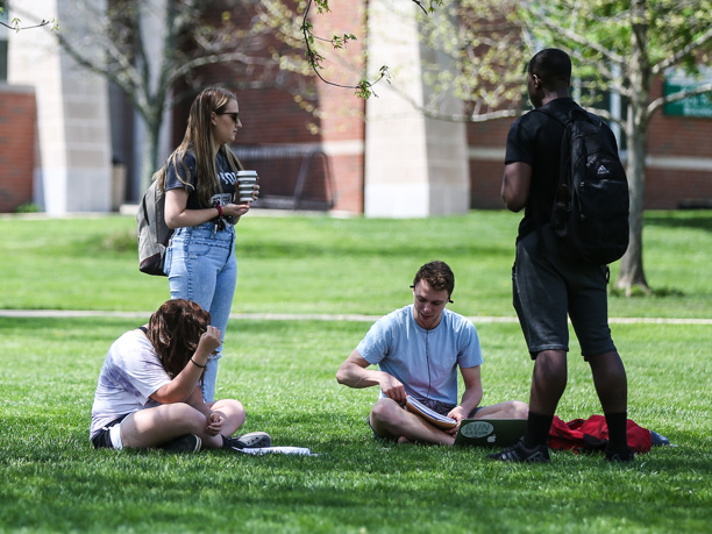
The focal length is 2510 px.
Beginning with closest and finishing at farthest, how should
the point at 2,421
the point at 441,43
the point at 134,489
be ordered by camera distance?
the point at 134,489, the point at 2,421, the point at 441,43

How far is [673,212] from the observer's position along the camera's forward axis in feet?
191

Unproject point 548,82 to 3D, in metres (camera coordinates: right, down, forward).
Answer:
(0.90, -0.87, 11.78)

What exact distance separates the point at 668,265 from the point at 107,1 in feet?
74.6

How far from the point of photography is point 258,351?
2424 centimetres

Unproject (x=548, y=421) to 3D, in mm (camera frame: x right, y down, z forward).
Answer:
(904, 726, 11768)

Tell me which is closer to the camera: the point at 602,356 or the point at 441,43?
the point at 602,356

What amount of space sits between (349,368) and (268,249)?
33.0 metres

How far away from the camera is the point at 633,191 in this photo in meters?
34.2

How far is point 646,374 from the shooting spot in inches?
810

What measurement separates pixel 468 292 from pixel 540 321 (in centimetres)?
2465

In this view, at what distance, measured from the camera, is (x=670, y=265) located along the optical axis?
4162cm

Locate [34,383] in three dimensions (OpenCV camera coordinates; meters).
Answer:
(-2.47, 0.89, 19.25)

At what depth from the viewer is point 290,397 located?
58.0 feet

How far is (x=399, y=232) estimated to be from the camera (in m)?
49.1

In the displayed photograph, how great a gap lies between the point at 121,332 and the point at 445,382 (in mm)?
14255

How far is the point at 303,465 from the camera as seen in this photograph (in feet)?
38.7

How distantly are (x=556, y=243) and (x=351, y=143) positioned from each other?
45.2 m

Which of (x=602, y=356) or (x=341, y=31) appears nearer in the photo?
(x=602, y=356)

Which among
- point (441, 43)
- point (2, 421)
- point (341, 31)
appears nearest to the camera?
point (2, 421)

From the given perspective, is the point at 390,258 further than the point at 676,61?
Yes

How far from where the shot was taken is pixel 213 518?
929 centimetres

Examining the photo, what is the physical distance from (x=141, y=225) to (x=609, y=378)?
3367mm
